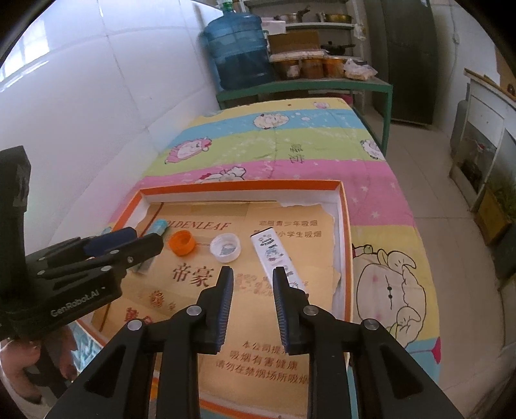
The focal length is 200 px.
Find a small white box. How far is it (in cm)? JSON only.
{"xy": [276, 255], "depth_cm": 17.9}
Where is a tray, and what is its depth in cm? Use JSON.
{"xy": [343, 226], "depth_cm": 17.4}
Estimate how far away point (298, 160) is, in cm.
29.8
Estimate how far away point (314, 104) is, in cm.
47.4
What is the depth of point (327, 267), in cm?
17.3
